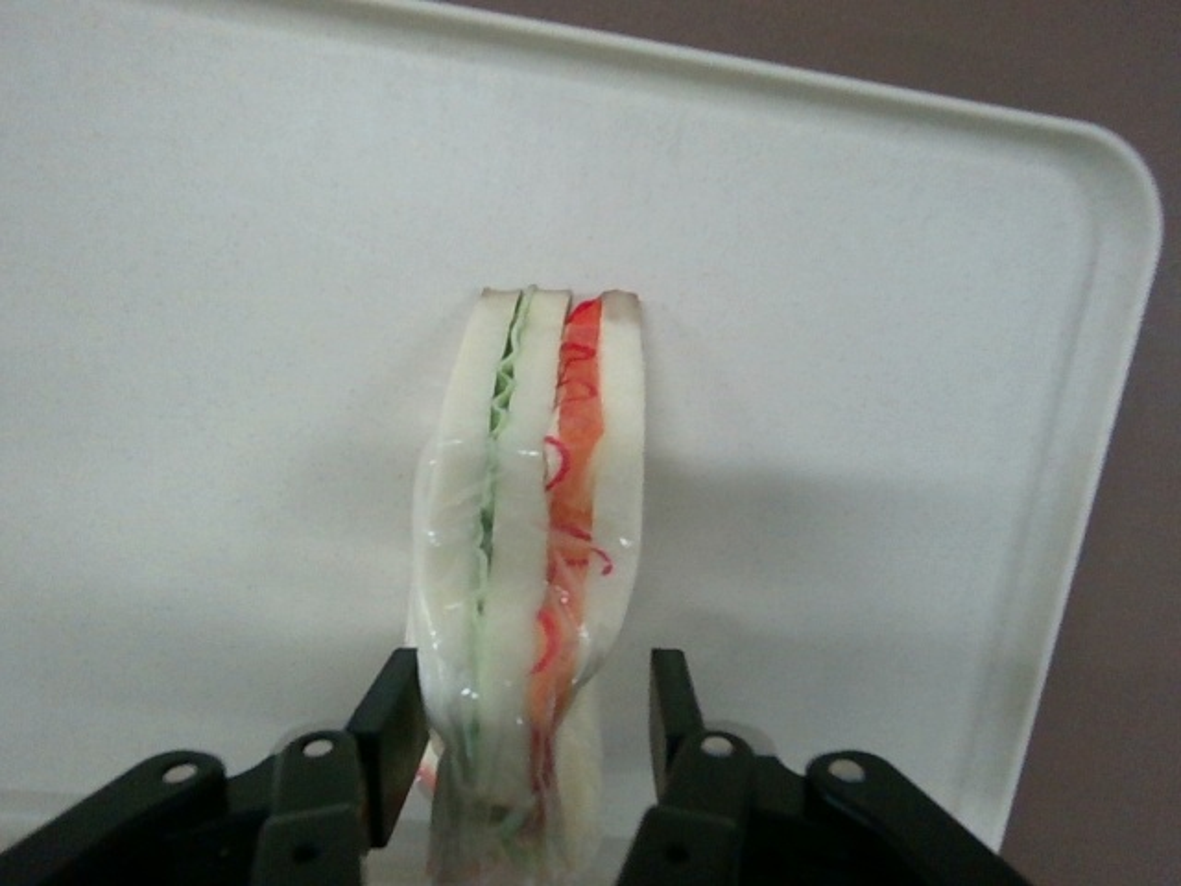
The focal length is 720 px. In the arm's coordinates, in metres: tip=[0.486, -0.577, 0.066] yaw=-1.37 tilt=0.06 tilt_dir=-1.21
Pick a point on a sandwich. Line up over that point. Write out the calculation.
Sandwich: at (536, 556)
Going straight down, the gripper lands at: (542, 681)
Error right in the picture ≈ 0.000 m
Error up in the picture ≈ 0.033 m
Picture right, in the arm's axes = (cos(yaw), sin(yaw)) = (cos(-1.37), sin(-1.37)) = (0.199, -0.980)
Picture up, in the arm's axes = (-sin(yaw), cos(yaw)) = (0.980, 0.199)
Move = error right × picture right + error up × picture up = 0.000 × (0.199, -0.980) + 0.033 × (0.980, 0.199) = (0.032, 0.007) m
New position = tip + move = (0.486, -0.577) + (0.032, 0.007) = (0.518, -0.570) m
Length of the move = √(0.032² + 0.007²) = 0.033 m
Lined up before moving (within 0.02 m)? 0.033 ≥ 0.02, so no
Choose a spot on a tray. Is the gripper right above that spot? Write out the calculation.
Tray: at (224, 279)
Going straight down, the gripper lands at: (542, 681)
Error right in the picture ≈ -0.089 m
Error up in the picture ≈ 0.096 m
Picture right, in the arm's axes = (cos(yaw), sin(yaw)) = (cos(-1.37), sin(-1.37)) = (0.199, -0.980)
Picture up, in the arm's axes = (-sin(yaw), cos(yaw)) = (0.980, 0.199)
Move = error right × picture right + error up × picture up = -0.089 × (0.199, -0.980) + 0.096 × (0.980, 0.199) = (0.076, 0.106) m
New position = tip + move = (0.486, -0.577) + (0.076, 0.106) = (0.562, -0.471) m
Length of the move = √(0.076² + 0.106²) = 0.130 m
Lined up (within 0.02 m)? 0.130 ≥ 0.02, so no
